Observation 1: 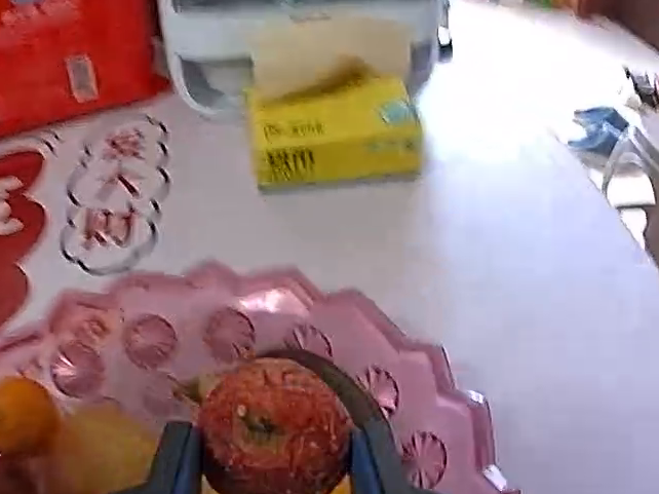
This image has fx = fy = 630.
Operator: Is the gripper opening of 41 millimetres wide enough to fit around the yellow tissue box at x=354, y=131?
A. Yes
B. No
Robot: B
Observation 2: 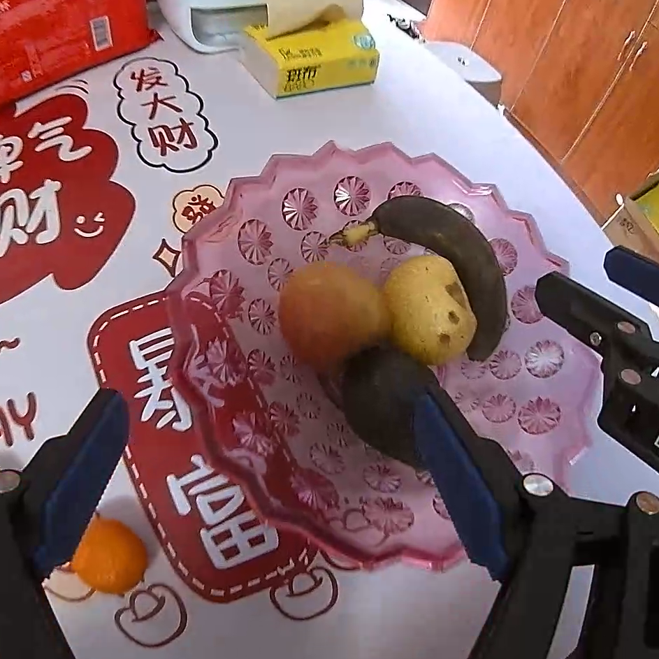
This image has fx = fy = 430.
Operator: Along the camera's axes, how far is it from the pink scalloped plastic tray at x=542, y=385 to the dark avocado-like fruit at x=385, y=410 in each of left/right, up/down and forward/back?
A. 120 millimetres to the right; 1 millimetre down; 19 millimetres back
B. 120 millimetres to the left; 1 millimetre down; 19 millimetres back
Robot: B
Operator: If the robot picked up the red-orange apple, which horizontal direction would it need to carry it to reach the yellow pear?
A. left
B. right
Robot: B
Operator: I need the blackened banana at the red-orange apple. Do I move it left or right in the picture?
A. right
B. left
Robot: B
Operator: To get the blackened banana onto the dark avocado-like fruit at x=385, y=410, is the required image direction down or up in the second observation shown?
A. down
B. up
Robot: A
